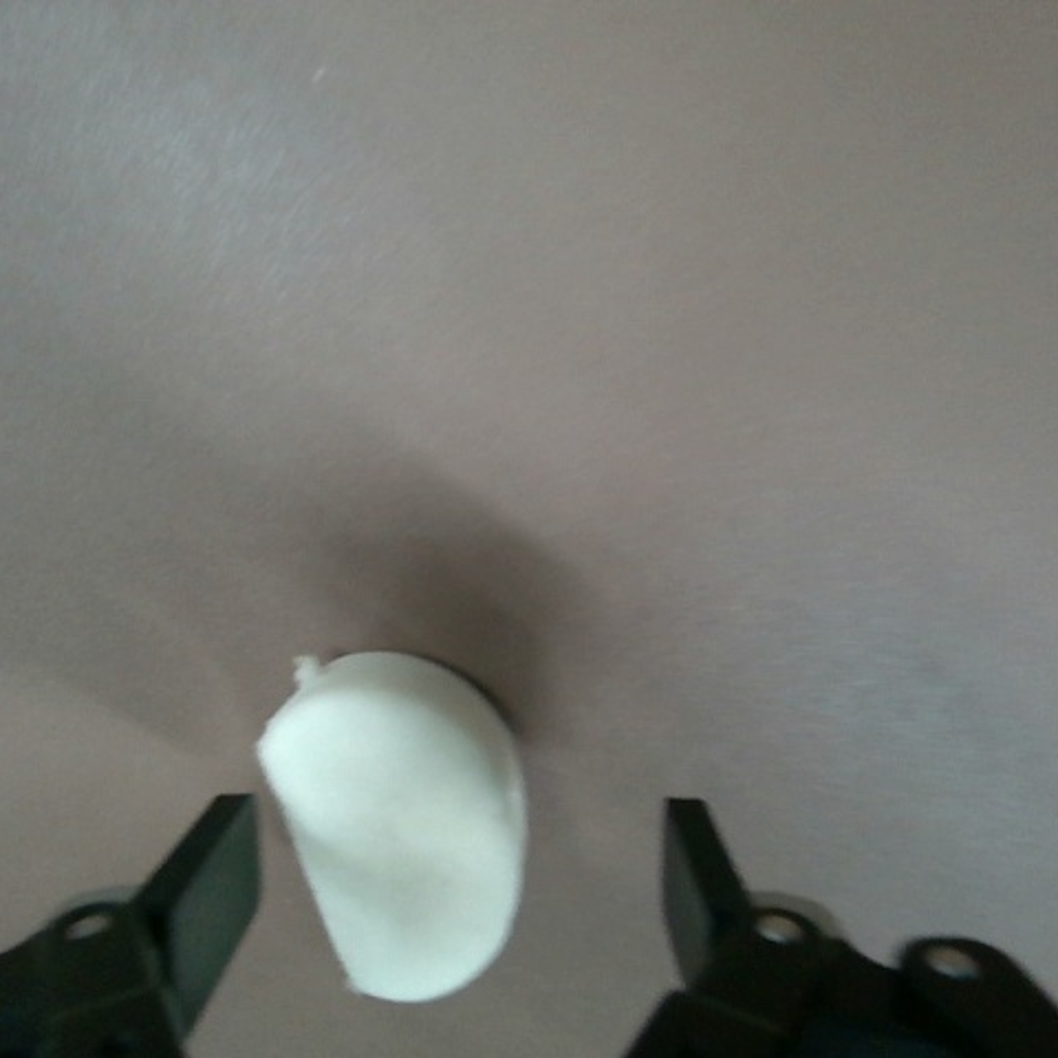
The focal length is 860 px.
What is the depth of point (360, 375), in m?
0.17
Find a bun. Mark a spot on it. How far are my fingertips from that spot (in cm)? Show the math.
Where the fingertips would meet: pixel (458, 861), depth ≈ 16.4 cm
Bun: pixel (400, 821), depth ≈ 15.8 cm
Forward = object depth - fingertip depth = 15.8 - 16.4 = -0.6 cm
Right of the fingertips ≈ -1.0 cm
Down from the fingertips ≈ -1.0 cm
Straight-line distance = √(forward² + right² + down²) = √((-0.6)² + (-1.0)² + (-1.0)²) = 1.5 cm
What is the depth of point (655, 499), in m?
0.18
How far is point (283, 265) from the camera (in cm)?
16.8
